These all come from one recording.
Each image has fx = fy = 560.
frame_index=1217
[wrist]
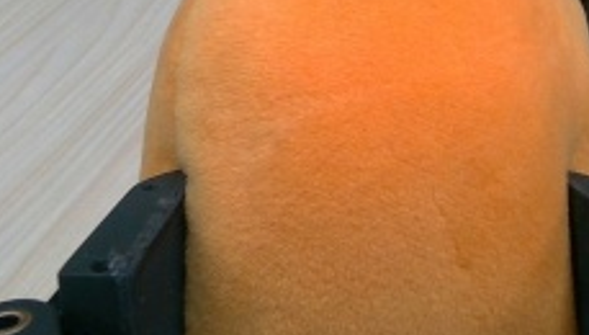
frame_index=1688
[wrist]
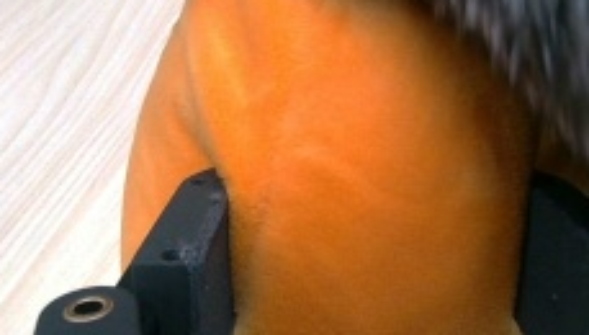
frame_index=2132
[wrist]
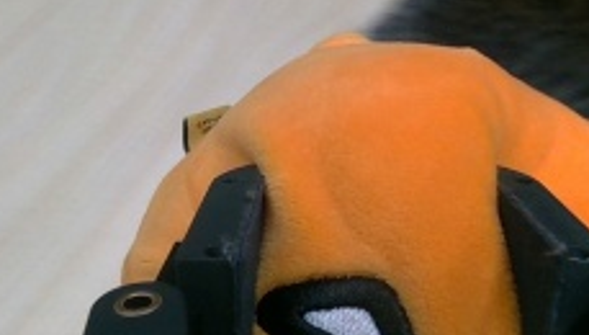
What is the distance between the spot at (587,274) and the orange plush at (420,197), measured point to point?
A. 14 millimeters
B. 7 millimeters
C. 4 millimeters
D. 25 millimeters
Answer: D
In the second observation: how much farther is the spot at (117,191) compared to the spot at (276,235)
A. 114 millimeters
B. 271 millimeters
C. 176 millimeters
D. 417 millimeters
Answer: C
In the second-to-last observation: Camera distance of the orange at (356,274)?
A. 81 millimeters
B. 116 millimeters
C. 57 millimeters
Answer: A
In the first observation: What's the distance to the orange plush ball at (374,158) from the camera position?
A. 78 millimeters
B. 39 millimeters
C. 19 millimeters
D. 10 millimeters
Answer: A
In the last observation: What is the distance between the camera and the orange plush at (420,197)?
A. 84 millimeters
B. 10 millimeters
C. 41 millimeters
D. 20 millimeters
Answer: A
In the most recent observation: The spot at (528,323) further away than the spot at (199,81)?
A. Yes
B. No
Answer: B
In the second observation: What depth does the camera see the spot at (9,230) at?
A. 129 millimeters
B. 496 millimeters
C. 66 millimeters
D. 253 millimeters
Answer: D
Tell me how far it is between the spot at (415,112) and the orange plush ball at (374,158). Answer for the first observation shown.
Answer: 9 millimeters
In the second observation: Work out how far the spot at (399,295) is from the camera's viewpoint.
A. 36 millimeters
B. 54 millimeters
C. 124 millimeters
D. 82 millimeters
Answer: D
